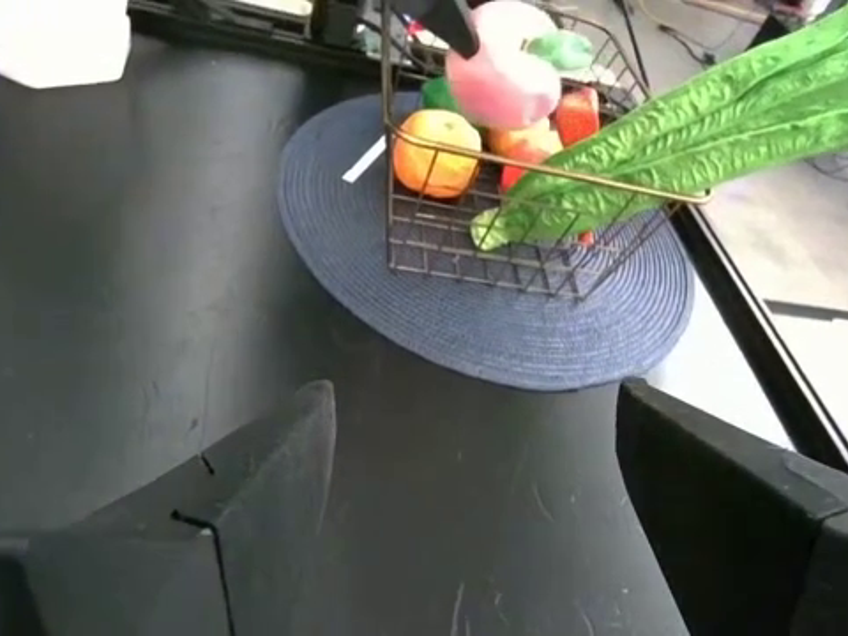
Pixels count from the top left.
Prompt: If the image centre were the origin and the x-axis pointed right, would the red pepper at (575, 115)'s x value be positive or negative?
Response: positive

Prompt: Suppose you stand behind the camera facing the same way. Which shoulder, left or right, is the red pepper at (575, 115) farther from?
Response: left

